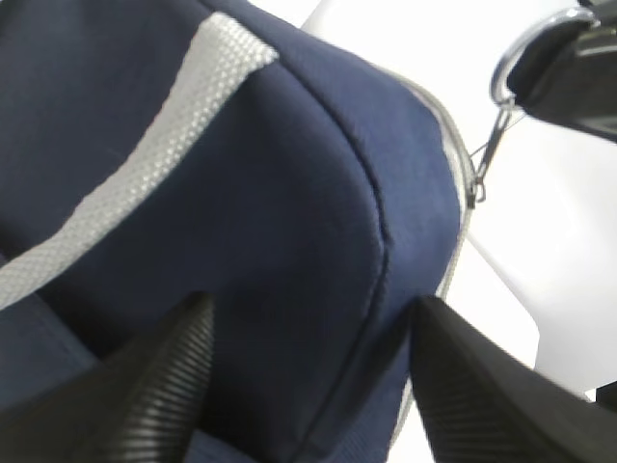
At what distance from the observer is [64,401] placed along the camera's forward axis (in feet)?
0.223

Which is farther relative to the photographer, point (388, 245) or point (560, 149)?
point (560, 149)

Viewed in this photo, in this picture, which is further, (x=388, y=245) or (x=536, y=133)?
(x=536, y=133)

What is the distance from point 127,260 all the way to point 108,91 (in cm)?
4.8

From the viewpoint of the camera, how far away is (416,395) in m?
0.113

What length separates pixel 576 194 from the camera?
63.4cm

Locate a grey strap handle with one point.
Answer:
[164,175]

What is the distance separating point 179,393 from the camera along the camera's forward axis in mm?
91

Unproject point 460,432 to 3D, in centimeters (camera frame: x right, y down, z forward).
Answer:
(2.8, 4.0, 8.8)

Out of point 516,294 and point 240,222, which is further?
point 516,294

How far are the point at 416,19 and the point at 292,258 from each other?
67.0 centimetres

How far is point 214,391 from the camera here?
0.403ft

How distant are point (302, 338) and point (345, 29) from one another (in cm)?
72.1

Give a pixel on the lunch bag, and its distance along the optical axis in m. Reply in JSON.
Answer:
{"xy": [290, 192], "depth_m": 0.110}

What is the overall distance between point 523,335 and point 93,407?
655 millimetres

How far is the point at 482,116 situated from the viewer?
26.52 inches

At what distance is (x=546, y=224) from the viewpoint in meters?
0.665

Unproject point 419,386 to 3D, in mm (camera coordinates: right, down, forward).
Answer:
(26, 40, 111)

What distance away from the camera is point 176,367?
0.088m
